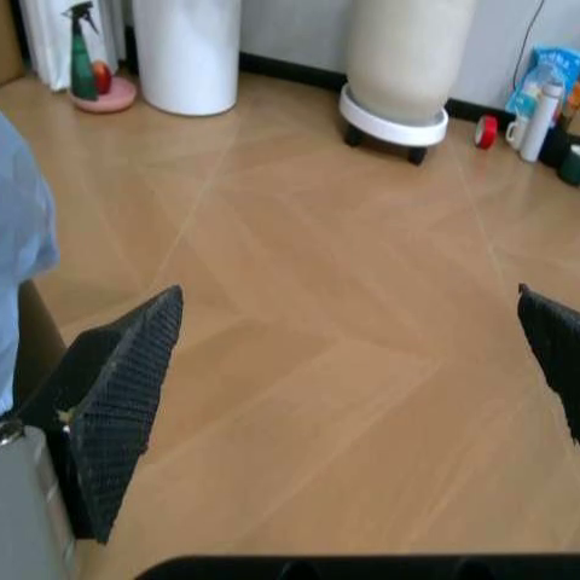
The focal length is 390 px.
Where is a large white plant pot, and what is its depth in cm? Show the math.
Pixel: (186, 36)
Opposite edges: (139, 58), (237, 58)
Apparent size = 237 − 139 = 98 px
True size ≈ 32.6 cm
Depth = focal length × true size ÷ apparent size = 390 × 32.6 ÷ 98 = 129.7 cm
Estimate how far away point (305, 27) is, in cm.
167.8
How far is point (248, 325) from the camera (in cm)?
78.1
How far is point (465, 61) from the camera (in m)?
1.655
